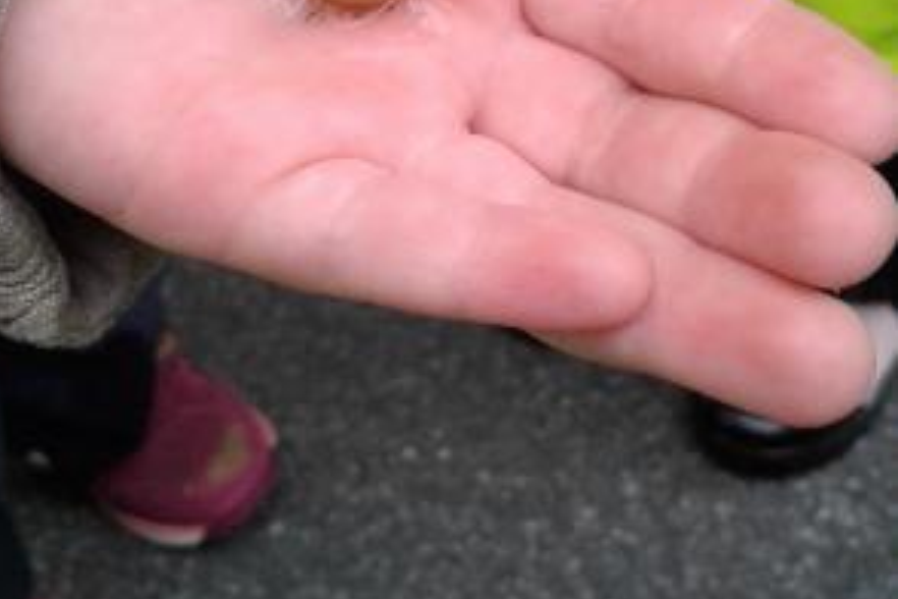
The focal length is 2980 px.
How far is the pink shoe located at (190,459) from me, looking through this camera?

Around 100.3cm

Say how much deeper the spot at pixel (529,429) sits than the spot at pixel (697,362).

Around 39.9cm

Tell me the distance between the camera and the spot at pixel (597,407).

Around 103.0cm

